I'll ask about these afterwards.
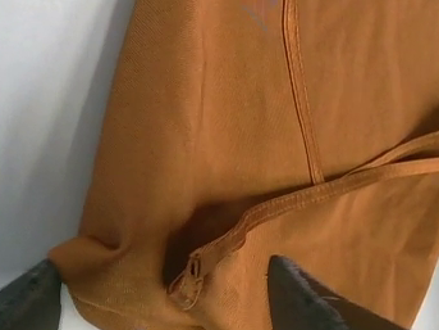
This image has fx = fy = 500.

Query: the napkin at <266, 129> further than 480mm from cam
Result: no
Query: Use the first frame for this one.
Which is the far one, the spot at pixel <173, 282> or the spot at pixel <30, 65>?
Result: spot at pixel <173, 282>
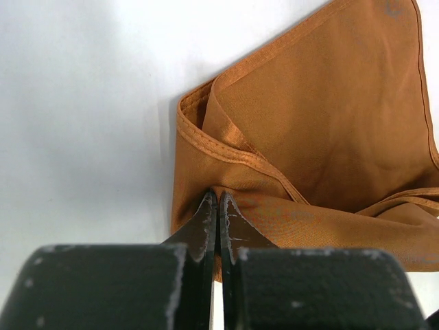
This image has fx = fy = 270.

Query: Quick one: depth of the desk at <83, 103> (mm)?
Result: 121
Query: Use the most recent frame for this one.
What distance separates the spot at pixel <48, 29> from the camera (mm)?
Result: 110
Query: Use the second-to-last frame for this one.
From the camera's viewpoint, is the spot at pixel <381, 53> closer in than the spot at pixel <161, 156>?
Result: no
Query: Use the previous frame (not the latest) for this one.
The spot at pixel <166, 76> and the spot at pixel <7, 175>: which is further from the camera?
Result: spot at pixel <166, 76>
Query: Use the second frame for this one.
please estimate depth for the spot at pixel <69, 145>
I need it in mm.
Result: 121
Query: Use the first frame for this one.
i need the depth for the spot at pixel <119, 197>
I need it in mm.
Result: 159
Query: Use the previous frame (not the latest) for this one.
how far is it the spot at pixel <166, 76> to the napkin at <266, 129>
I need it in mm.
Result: 64
